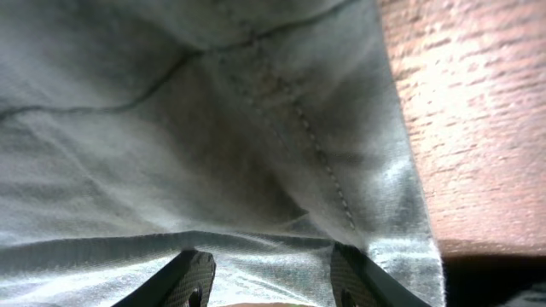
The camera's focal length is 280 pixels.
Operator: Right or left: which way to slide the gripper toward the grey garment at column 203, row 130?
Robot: left
